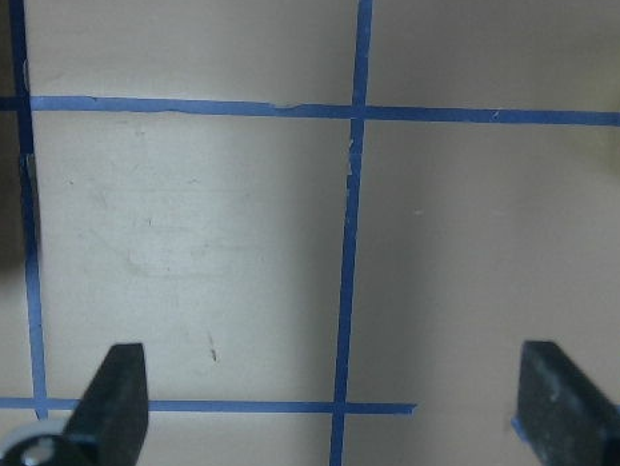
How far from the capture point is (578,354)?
1.691ft

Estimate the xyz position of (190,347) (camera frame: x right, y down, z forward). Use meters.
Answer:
(-0.094, 0.090, 0.491)

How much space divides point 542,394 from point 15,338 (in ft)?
1.46

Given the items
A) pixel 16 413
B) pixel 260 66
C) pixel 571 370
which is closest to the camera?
pixel 571 370

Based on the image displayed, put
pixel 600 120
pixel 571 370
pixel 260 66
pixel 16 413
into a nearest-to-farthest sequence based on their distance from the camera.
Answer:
pixel 571 370
pixel 260 66
pixel 600 120
pixel 16 413

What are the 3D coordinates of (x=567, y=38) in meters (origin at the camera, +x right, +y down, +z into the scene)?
(0.184, -0.139, 0.446)

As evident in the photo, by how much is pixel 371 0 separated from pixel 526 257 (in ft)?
0.74

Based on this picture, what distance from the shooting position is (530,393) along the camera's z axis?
0.14 metres

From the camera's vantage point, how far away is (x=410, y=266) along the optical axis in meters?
0.48

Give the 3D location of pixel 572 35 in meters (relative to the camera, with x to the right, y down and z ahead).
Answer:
(0.187, -0.141, 0.446)

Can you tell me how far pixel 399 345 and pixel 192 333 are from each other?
0.16m

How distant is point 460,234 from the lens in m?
0.48

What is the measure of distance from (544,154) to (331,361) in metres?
0.23

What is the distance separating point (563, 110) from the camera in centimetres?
46.0

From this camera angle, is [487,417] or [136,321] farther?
[487,417]

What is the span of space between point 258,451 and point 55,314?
19.7 cm

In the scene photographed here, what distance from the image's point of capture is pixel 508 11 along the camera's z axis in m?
0.44

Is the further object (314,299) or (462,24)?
(314,299)

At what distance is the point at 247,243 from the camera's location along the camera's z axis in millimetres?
471

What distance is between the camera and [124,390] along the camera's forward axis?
127 mm

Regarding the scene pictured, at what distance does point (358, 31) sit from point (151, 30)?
14.4 centimetres

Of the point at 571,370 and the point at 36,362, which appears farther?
the point at 36,362

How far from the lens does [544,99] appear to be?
0.46m
